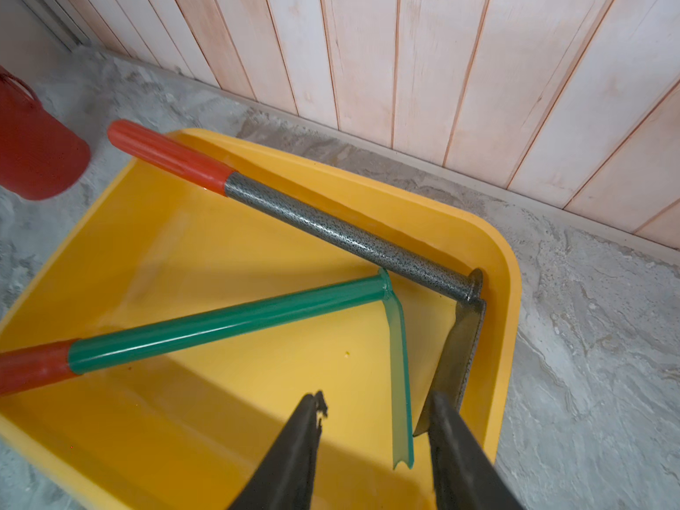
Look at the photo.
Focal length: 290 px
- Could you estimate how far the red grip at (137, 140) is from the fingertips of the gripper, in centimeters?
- The red grip at (137, 140) is 25.9 cm away.
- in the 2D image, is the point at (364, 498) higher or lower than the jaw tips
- In the 2D image, the point at (364, 498) appears lower than the jaw tips.
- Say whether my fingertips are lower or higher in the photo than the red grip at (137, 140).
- The fingertips are lower in the photo.
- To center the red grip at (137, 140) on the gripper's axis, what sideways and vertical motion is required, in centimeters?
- It's 18.6 cm left and 5.3 cm up.
